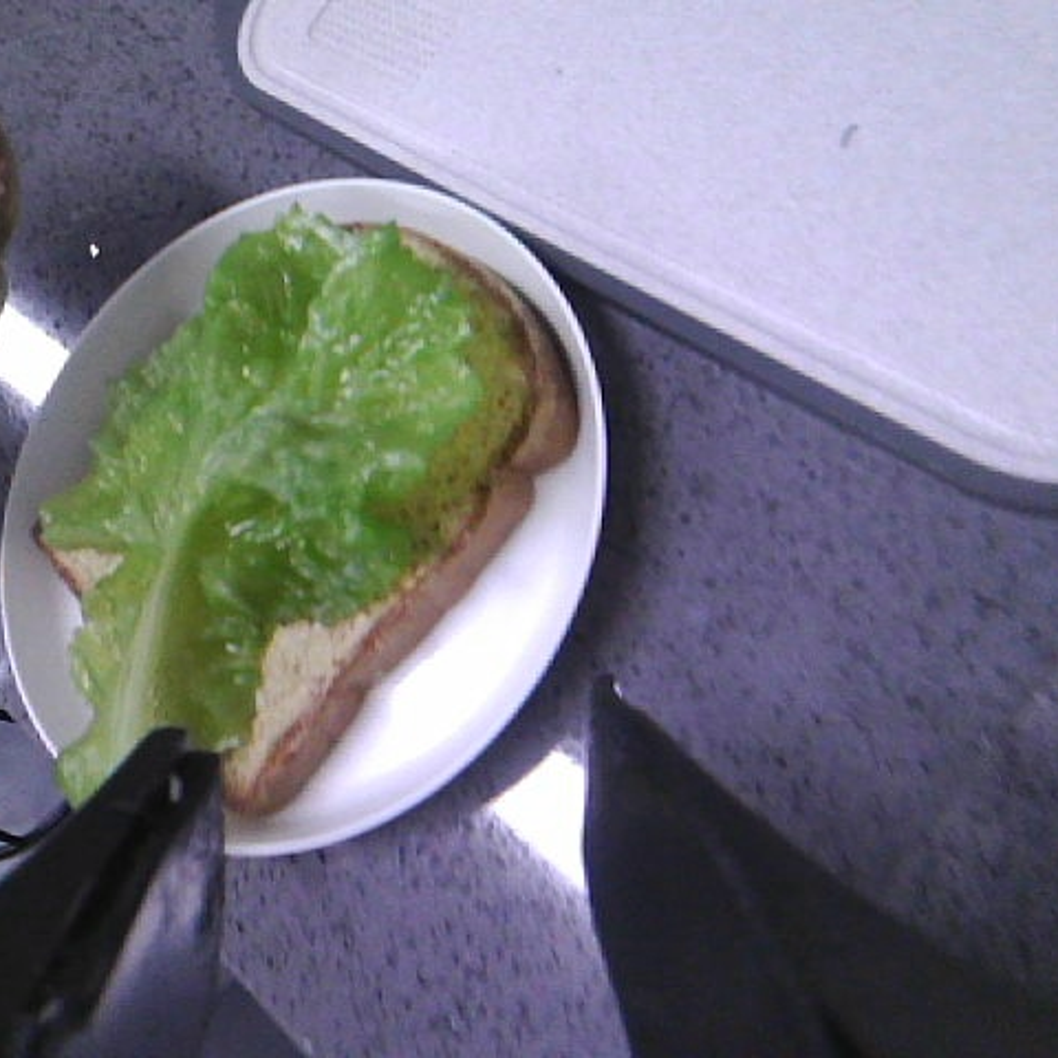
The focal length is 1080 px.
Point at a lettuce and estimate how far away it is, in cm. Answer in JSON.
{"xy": [285, 457], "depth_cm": 25.5}
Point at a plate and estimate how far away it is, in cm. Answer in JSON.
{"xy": [441, 706], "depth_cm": 26.2}
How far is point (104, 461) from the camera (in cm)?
30.4
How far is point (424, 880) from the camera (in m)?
0.26
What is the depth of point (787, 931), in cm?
7.2
